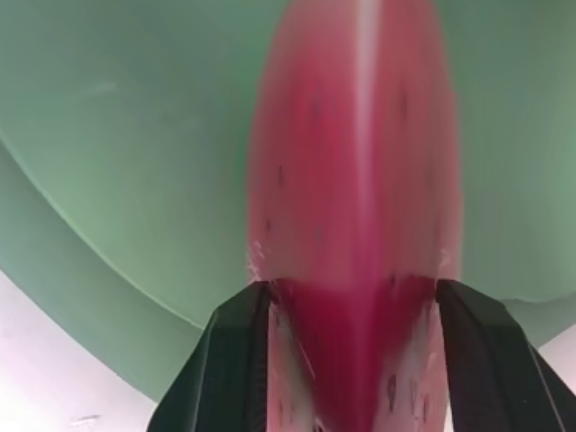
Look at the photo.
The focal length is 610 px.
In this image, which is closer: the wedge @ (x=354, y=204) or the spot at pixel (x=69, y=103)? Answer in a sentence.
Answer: Between the spot at pixel (x=69, y=103) and the wedge @ (x=354, y=204), the nearer to the camera turns out to be the wedge @ (x=354, y=204).
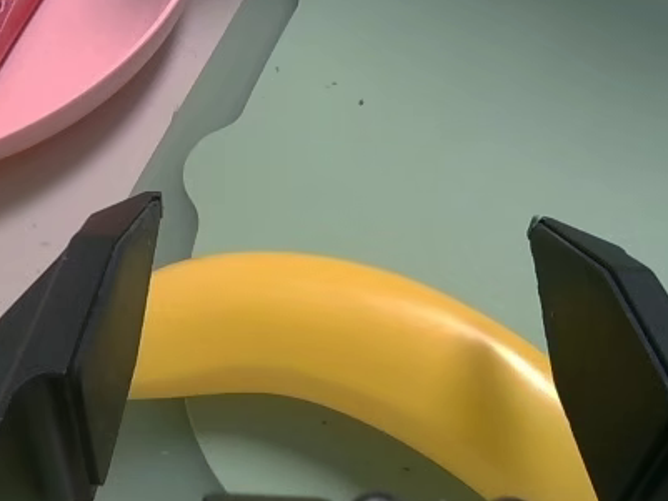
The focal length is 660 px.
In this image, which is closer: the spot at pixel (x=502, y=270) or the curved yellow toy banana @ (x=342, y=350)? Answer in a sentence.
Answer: Between the curved yellow toy banana @ (x=342, y=350) and the spot at pixel (x=502, y=270), the nearer to the camera turns out to be the curved yellow toy banana @ (x=342, y=350).
